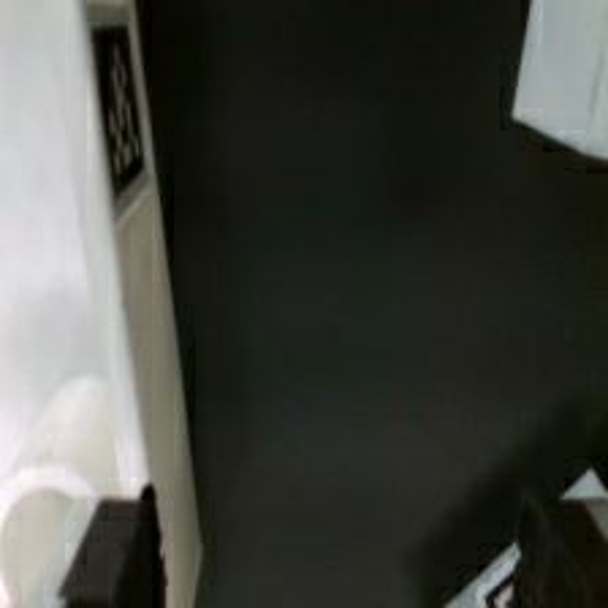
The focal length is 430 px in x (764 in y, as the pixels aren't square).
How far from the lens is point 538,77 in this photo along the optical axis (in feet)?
0.34

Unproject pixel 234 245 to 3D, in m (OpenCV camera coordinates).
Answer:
(-0.021, -0.009, 0.121)

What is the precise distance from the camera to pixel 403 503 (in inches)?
5.54

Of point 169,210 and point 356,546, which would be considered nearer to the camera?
point 169,210

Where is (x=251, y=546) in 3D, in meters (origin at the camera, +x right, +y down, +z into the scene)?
(-0.019, 0.046, 0.142)

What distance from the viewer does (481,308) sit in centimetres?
12.8

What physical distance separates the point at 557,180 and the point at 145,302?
11.3 cm

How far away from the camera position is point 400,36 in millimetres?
112

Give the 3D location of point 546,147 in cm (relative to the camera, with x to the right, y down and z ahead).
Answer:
(6.6, -2.4, 11.9)

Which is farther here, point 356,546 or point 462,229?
point 356,546

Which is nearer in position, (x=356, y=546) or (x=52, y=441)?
(x=52, y=441)

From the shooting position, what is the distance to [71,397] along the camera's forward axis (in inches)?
4.74

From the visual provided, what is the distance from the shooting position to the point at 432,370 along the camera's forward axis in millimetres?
131

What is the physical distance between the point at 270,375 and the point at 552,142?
0.09 m

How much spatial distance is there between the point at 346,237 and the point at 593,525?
69 mm

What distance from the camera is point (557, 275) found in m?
0.13

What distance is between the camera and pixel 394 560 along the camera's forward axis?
14.5 cm

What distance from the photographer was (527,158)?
0.393 ft

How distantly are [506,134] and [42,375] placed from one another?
13.7 centimetres

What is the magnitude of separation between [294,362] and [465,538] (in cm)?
6.8

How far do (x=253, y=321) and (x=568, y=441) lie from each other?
0.10 meters
